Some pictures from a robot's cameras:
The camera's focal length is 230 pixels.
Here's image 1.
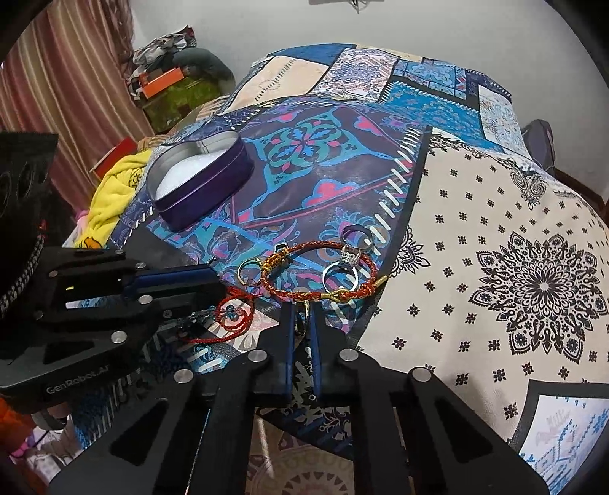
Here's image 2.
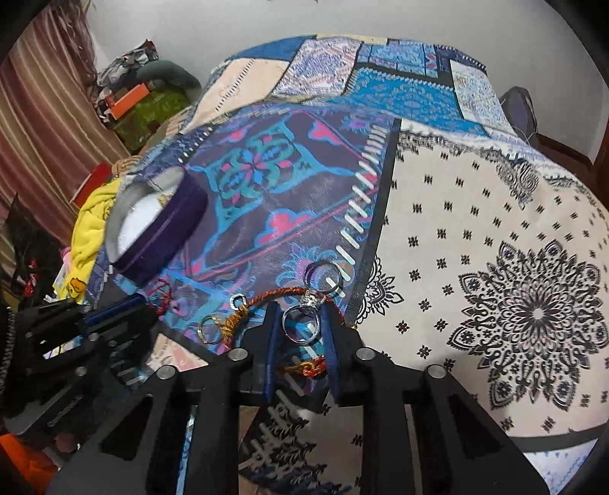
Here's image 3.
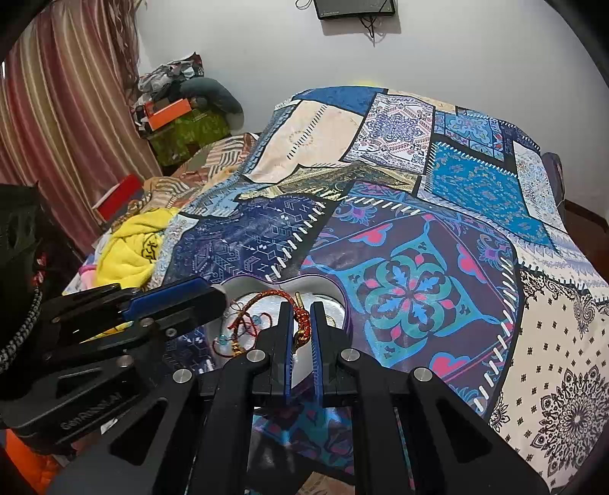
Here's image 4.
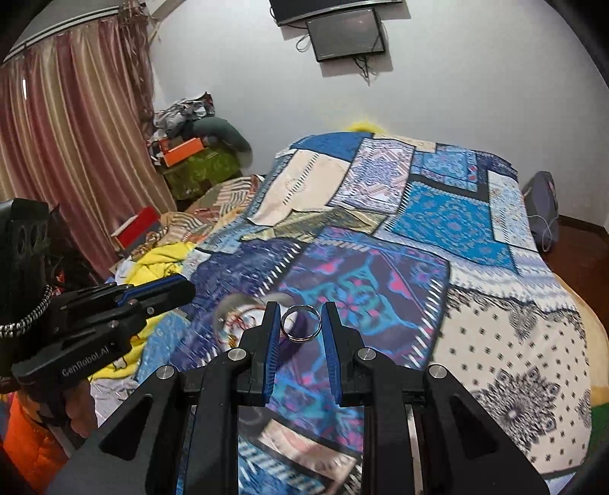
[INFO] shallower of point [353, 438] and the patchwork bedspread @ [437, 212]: Point [353, 438].
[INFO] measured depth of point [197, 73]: 53.0in.
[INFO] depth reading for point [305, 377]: 8.2in.
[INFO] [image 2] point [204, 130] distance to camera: 10.0in.
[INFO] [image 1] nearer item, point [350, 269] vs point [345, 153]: Point [350, 269].
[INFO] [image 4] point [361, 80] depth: 40.8in.
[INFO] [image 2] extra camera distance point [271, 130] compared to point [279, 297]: 2.4in.
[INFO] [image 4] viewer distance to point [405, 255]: 11.4in.
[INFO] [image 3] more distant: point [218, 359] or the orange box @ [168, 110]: The orange box @ [168, 110].
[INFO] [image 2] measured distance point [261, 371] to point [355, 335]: 1.7in.
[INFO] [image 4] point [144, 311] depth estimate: 4.9in.
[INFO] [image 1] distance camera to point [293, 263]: 5.8in.
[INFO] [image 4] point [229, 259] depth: 15.1in.
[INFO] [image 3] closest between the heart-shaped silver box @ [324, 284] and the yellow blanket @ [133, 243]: The heart-shaped silver box.
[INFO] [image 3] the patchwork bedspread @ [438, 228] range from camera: 7.5in.
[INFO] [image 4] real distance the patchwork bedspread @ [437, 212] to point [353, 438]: 18.7in.
